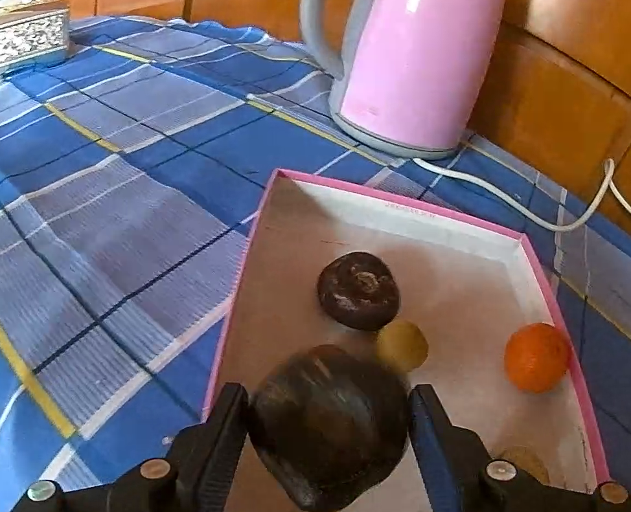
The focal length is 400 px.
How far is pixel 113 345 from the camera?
0.17 metres

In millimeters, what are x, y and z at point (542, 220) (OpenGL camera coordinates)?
(226, 39, -352)

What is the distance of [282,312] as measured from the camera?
0.675ft

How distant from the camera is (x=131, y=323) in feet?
0.59

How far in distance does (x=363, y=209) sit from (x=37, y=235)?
21.6 centimetres

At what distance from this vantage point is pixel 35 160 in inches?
10.45

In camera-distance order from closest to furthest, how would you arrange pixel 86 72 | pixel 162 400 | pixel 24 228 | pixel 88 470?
pixel 88 470 < pixel 162 400 < pixel 24 228 < pixel 86 72

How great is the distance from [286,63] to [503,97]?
296mm

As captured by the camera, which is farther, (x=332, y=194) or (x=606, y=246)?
(x=606, y=246)

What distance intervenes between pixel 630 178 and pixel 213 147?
505mm

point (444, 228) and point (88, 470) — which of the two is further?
point (444, 228)

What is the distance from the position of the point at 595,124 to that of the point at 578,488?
44.5 centimetres

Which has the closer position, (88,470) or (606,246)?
(88,470)

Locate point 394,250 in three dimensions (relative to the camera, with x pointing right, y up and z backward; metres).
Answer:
(0.052, 0.004, -0.261)

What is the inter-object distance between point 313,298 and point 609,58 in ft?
1.54

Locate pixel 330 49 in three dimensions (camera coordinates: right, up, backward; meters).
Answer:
(0.012, 0.194, -0.338)

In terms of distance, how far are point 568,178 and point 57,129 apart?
59.9cm

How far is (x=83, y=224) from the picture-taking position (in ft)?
0.73

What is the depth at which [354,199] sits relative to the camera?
261mm

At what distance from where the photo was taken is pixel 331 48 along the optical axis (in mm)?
337

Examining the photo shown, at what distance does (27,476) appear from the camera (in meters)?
0.12

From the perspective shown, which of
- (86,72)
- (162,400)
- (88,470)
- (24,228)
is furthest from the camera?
(86,72)

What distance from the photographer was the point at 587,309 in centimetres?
28.0
